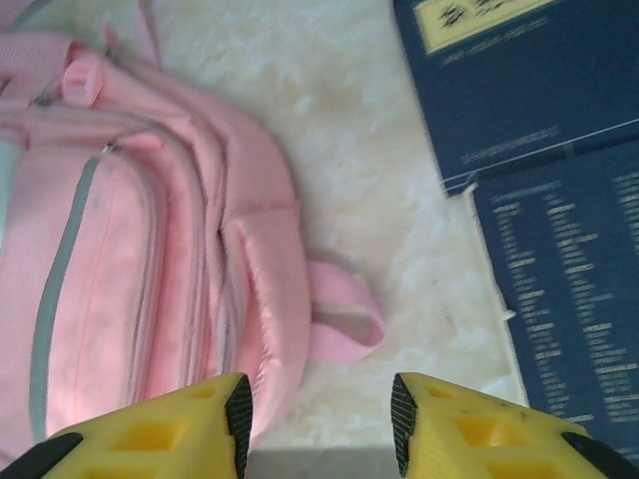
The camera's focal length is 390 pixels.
Are my finger tips less than 30 centimetres off from the navy books at pixel (539, 200)? yes
